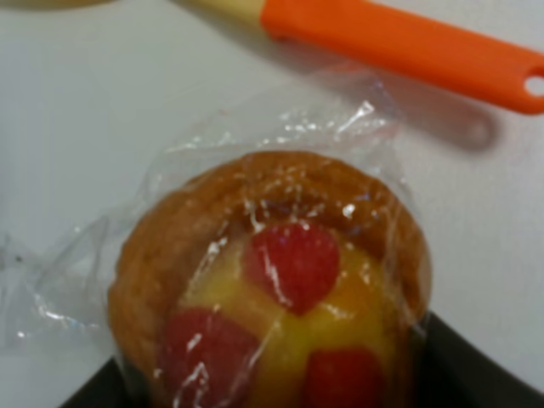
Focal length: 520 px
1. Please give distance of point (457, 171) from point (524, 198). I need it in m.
0.015 metres
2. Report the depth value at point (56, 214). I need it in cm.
14.0 centimetres
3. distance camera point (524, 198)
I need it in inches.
4.6 inches
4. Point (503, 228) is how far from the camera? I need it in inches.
4.6 inches
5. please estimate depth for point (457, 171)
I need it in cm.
11.9 centimetres
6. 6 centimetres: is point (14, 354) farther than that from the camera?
yes
